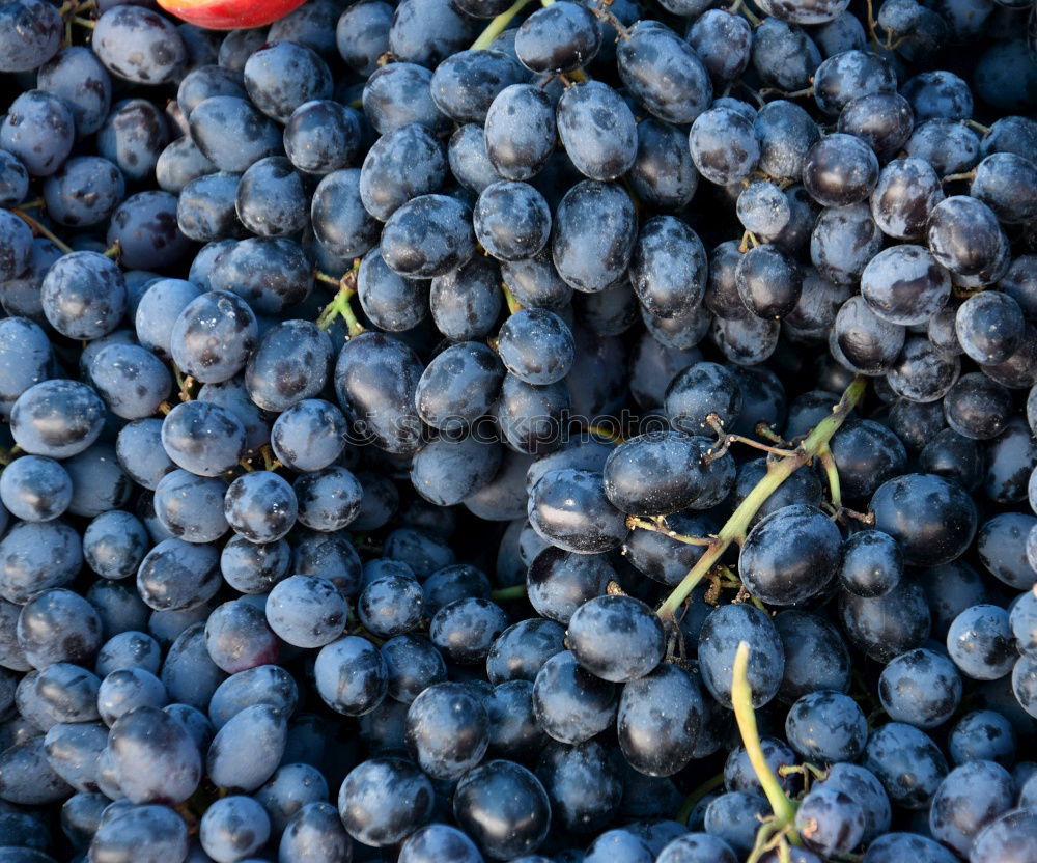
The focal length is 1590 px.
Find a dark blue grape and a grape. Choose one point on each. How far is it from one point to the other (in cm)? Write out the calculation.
Dark blue grape: pixel (232, 133), depth ≈ 35.6 cm
Grape: pixel (651, 724), depth ≈ 30.3 cm
Gap across the image ≈ 15.2 cm
Depth gap = 35.6 - 30.3 = 5.3 cm
Total distance = √(gap across the image² + depth gap²) = √(15.2² + 5.3²) = 16.1 cm
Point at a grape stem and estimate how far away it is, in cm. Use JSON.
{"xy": [762, 495], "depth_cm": 32.4}
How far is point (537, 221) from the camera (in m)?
0.319
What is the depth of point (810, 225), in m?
0.332
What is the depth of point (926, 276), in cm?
31.4
